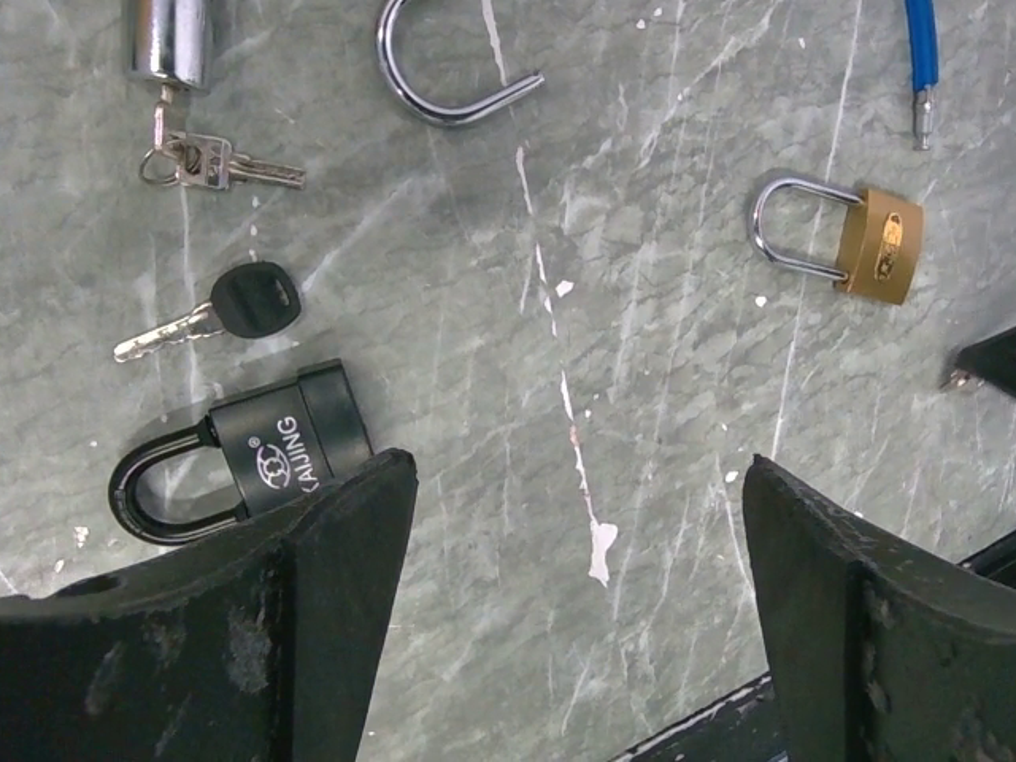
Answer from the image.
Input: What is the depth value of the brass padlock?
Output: 373 millimeters.
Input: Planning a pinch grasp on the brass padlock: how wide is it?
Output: 48 millimeters.
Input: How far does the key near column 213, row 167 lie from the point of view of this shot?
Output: 239 millimeters.
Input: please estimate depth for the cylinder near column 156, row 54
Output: 211 millimeters.
